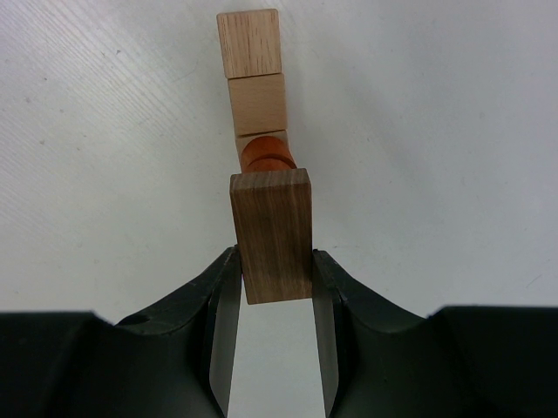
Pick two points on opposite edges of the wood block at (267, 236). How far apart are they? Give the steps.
Physical span: about 2.9 cm
Edges: (237, 239), (311, 232)
Span in pixels = sqrt((311 - 237)^2 + (239 - 232)^2) = 74 px
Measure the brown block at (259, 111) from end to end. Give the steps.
Physical span: about 2.9 cm
Edges: (255, 76), (262, 132)
Span in pixels = sqrt((262 - 255)^2 + (132 - 76)^2) = 56 px
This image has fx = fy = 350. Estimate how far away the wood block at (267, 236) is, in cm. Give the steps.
Depth = focal length * physical span / span in pixels = 350 * 2.9 / 74 = 13.7 cm
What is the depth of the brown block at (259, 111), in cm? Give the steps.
Depth = focal length * physical span / span in pixels = 350 * 2.9 / 56 = 18.1 cm
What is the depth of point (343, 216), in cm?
26.3
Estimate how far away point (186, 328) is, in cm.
6.5
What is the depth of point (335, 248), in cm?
27.8
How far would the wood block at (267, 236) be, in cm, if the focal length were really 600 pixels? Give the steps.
Depth = focal length * physical span / span in pixels = 600 * 2.9 / 74 = 23.5 cm
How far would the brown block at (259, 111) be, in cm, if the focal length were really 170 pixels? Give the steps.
Depth = focal length * physical span / span in pixels = 170 * 2.9 / 56 = 8.8 cm
